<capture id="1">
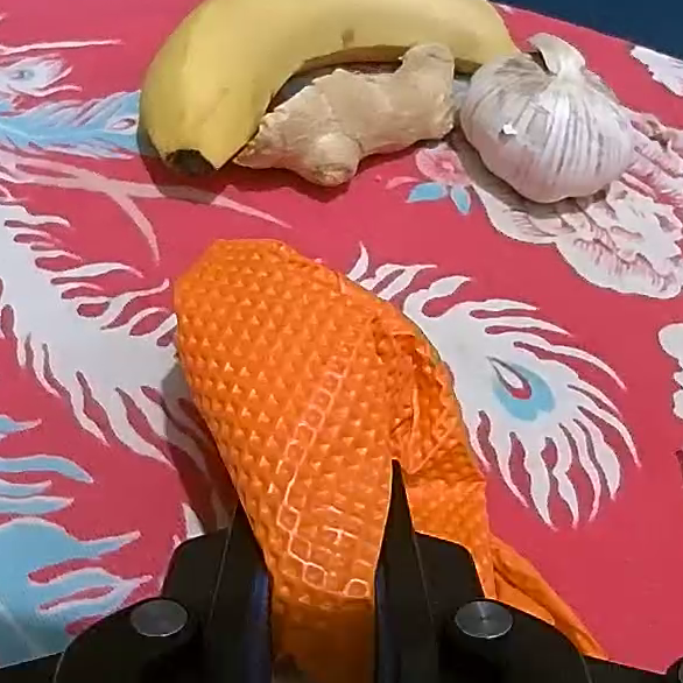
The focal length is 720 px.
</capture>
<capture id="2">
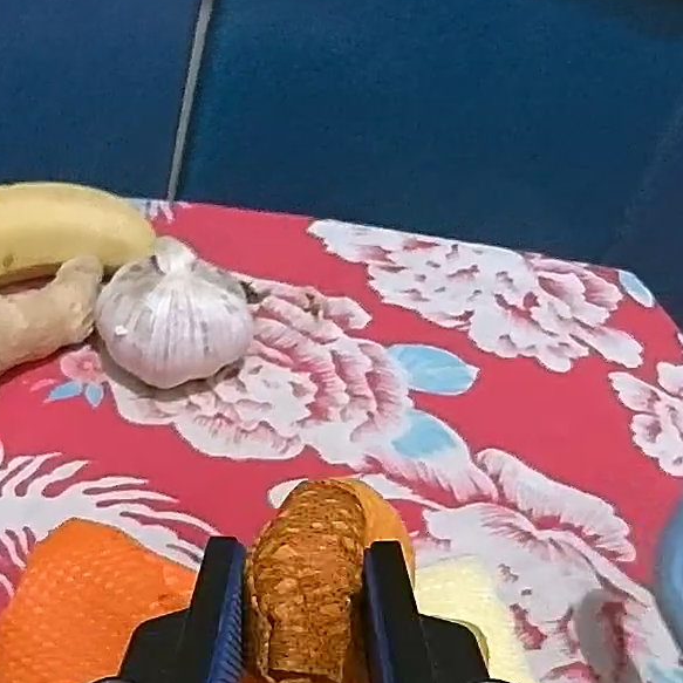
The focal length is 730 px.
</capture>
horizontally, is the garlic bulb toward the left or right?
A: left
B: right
A
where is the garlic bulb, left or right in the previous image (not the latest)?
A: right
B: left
A
